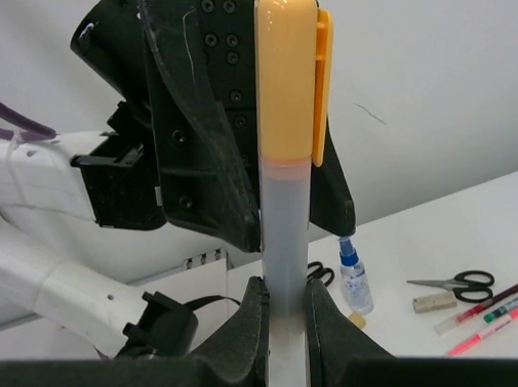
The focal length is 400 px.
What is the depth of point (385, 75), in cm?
69.7
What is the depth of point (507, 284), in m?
0.53
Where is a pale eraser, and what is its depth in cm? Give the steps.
Location: (437, 301)
Endpoints: (413, 306), (455, 298)
Apparent span = sqrt((455 - 413)**2 + (306 - 298)**2) = 43 px
Actual span ~ 5.6 cm
Depth = focal length * actual span / apparent span = 400 * 5.6 / 43 = 52.1 cm
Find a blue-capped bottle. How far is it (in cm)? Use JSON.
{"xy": [357, 295], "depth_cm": 54.3}
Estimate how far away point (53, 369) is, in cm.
3.4
